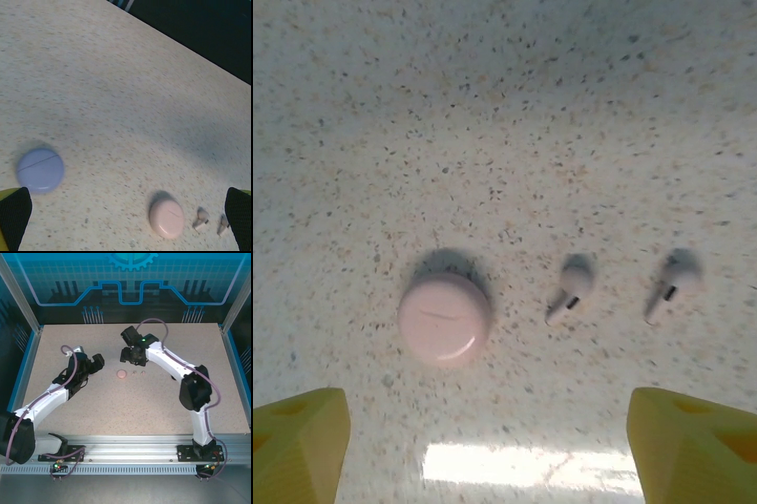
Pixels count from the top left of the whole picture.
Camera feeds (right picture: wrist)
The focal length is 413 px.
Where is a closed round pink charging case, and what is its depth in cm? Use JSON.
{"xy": [444, 318], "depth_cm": 20.5}
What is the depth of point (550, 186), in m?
0.21
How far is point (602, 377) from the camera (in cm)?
20.8
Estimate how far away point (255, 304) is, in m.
0.26
